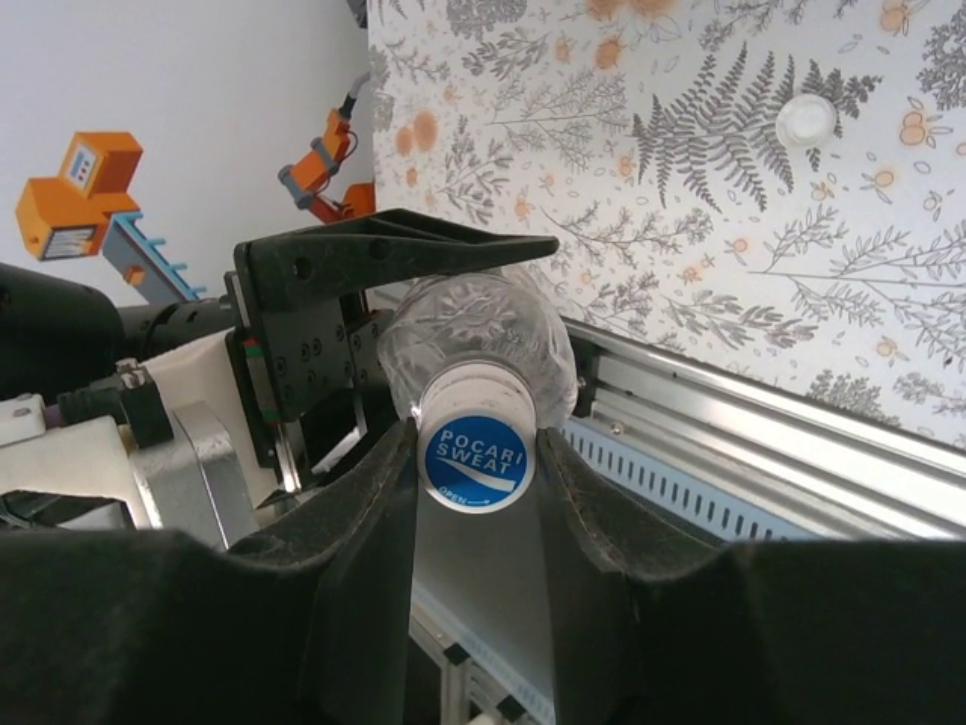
Determine if the end effector, advanced 10 centimetres along its pointing direction, would still be short of the loose white cap.
Yep
The loose white cap: left or right of the hand?
right
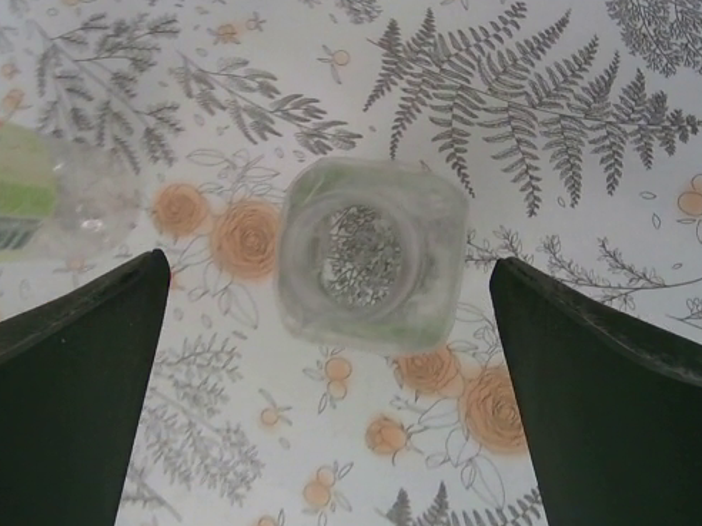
Determine if the end effector, advanced 3 centimetres along its pointing direction, would still be short of the uncapped upright bottle seen at (371,253).
Yep
The uncapped upright bottle seen at (371,253): left or right of the hand?
right
